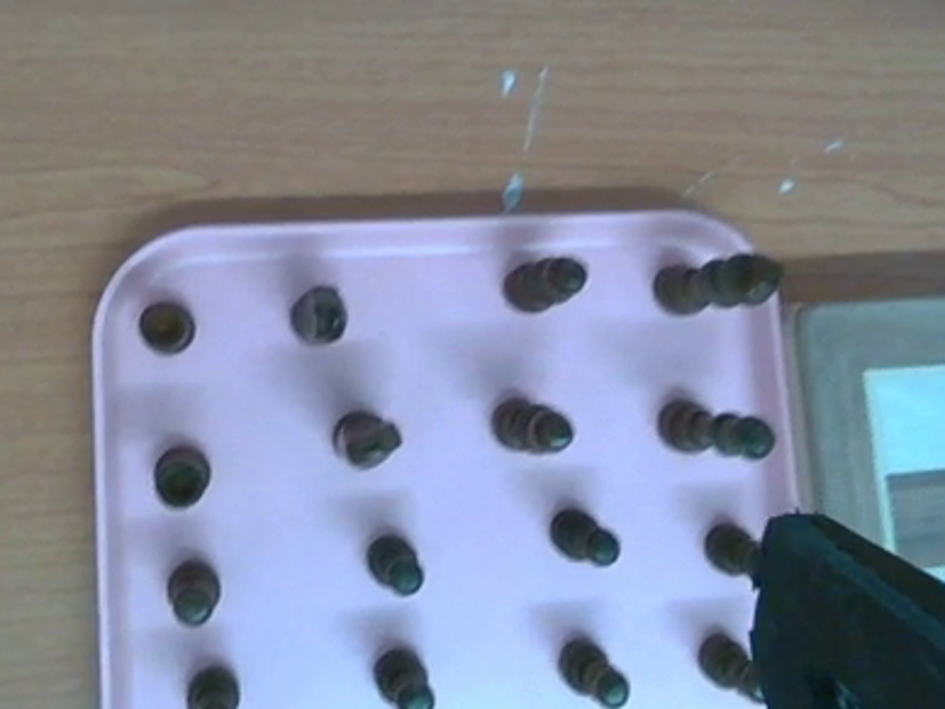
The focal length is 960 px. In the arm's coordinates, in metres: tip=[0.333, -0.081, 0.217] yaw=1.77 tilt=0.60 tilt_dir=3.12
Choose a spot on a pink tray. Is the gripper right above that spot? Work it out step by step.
Pink tray: at (437, 347)
Where the gripper would land: (257, 440)
Gap right in the picture ≈ 0.058 m
Gap up in the picture ≈ 0.029 m
Picture right, in the arm's axes = (cos(yaw), sin(yaw)) = (cos(1.77), sin(1.77)) = (-0.198, 0.980)
Picture up, in the arm's axes = (-sin(yaw), cos(yaw)) = (-0.980, -0.198)
Move = gap right × picture right + gap up × picture up = 0.058 × (-0.198, 0.980) + 0.029 × (-0.980, -0.198) = (-0.040, 0.051) m
New position = tip + move = (0.333, -0.081) + (-0.040, 0.051) = (0.293, -0.030) m
Distance to move = √((-0.040)² + 0.051²) = 0.065 m
Lined up (within 0.02 m)? 0.065 ≥ 0.02, so no
